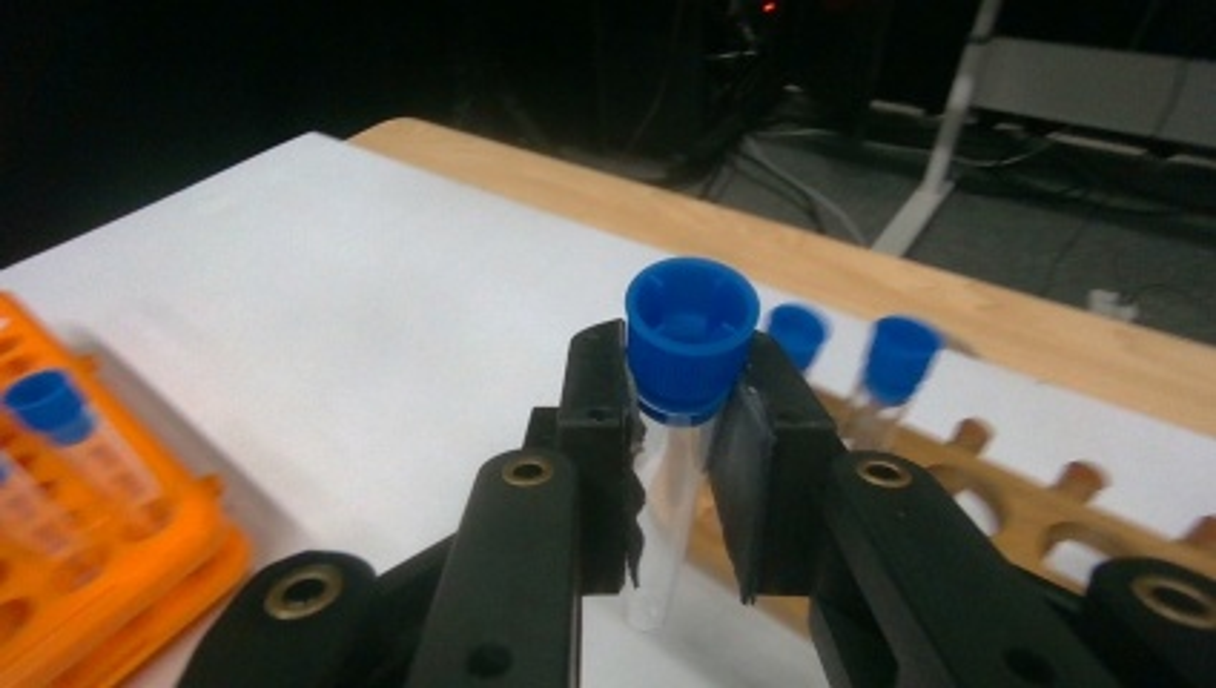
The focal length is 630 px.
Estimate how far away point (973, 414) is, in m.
0.293
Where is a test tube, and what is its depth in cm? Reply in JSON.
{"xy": [44, 399], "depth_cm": 17.4}
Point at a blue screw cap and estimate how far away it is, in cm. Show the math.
Pixel: (904, 342)
Endpoints: (875, 394), (916, 322)
Span in the image = √((916 - 875)² + (394 - 322)²) = 83 px
Actual span ≈ 2.1 cm
Distance from the camera = focal length × actual span / span in the image = 630 × 2.1 / 83 = 15.9 cm
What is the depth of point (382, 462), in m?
0.291
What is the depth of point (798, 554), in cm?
7.8
